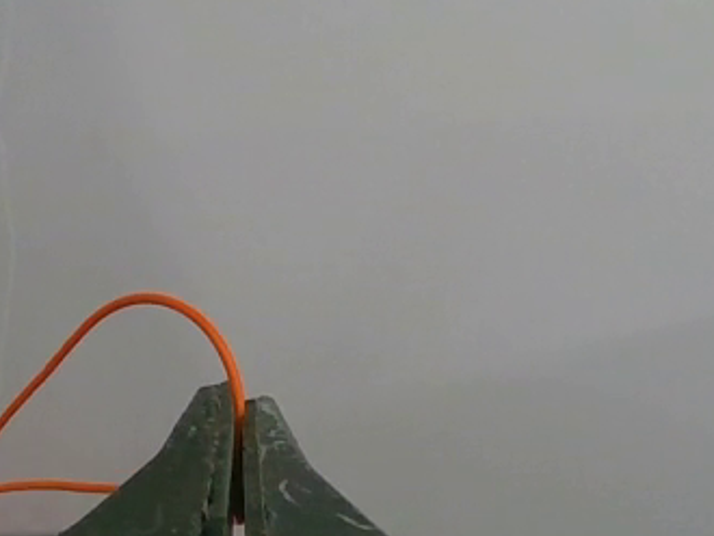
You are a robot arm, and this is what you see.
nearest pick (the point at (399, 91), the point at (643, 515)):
the point at (399, 91)
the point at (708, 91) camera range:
57.1 cm
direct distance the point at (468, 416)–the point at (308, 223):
19.8 cm
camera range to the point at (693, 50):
55.9 cm
